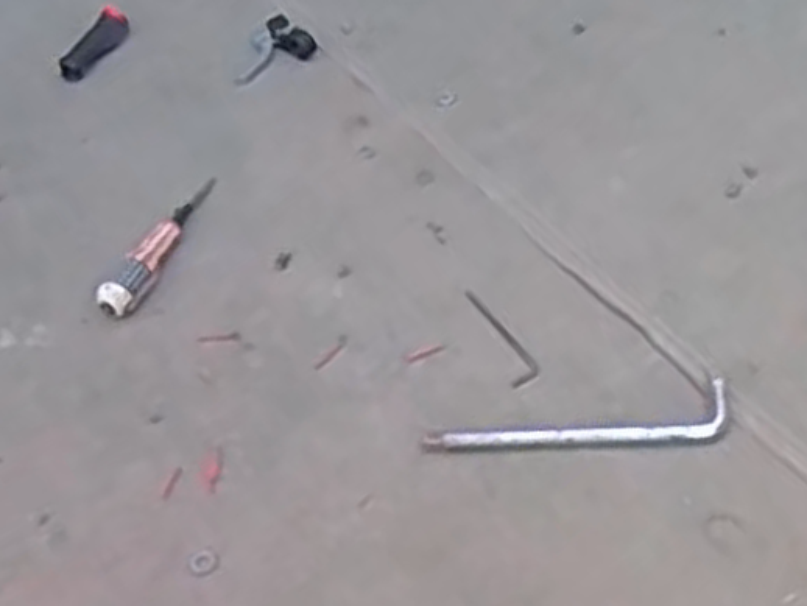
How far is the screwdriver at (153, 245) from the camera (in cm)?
106.4
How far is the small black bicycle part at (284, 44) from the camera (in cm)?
127.6
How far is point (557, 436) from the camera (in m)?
0.946
